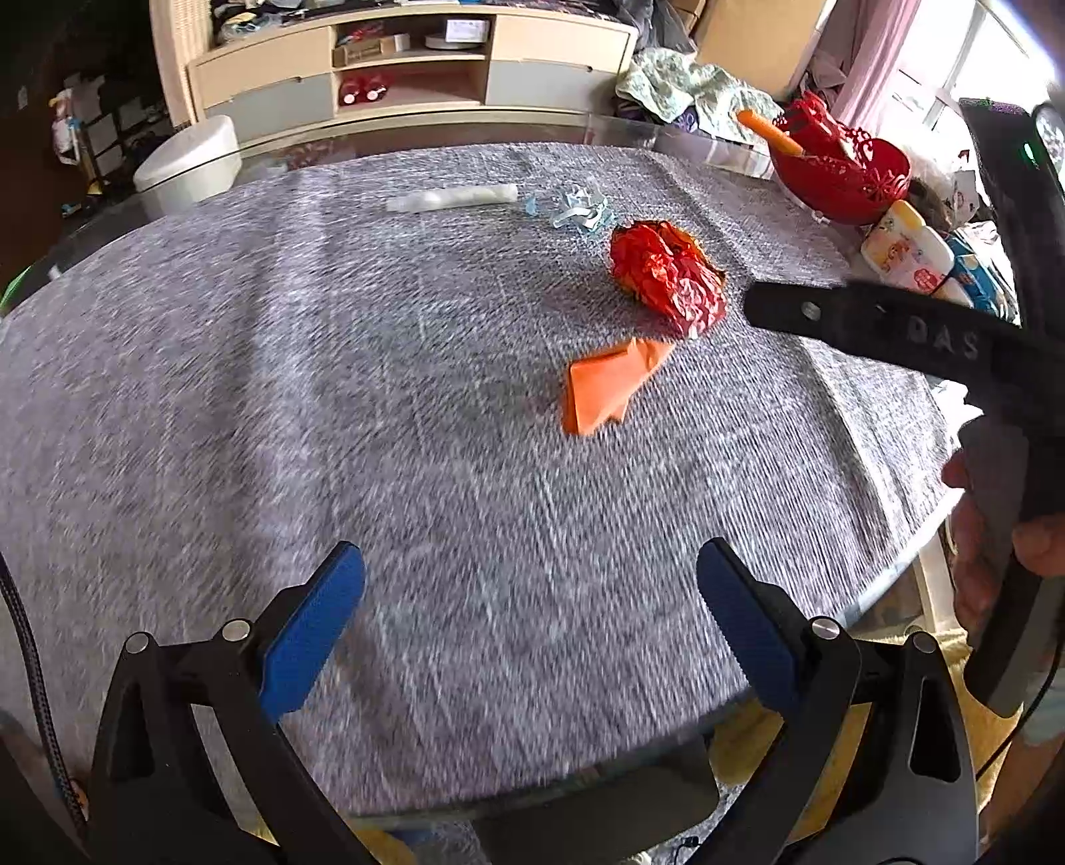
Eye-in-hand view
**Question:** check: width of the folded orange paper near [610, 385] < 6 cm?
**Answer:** Yes.

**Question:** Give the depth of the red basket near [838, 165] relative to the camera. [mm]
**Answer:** 288 mm.

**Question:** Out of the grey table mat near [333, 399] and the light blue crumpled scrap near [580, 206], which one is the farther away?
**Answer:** The light blue crumpled scrap.

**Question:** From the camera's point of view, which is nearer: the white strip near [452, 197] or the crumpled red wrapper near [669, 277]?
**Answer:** The crumpled red wrapper.

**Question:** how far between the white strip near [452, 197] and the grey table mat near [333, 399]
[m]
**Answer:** 0.154 m.

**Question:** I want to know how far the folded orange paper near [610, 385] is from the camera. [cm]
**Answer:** 16.2 cm.

